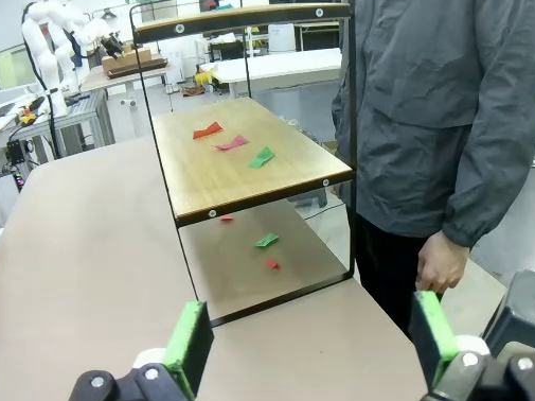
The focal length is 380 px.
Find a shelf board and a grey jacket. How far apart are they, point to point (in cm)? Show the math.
Shelf board: at (206, 178), depth ≈ 43.8 cm
Grey jacket: at (458, 6), depth ≈ 41.9 cm
Difference across the image ≈ 38.4 cm
Depth difference = 43.8 - 41.9 = 1.9 cm
Distance = sqrt(difference across the image^2 + depth difference^2) = sqrt(38.4^2 + 1.9^2) = 38.4 cm
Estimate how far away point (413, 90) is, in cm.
49.8
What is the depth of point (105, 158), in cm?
95.4
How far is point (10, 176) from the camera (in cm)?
198.0
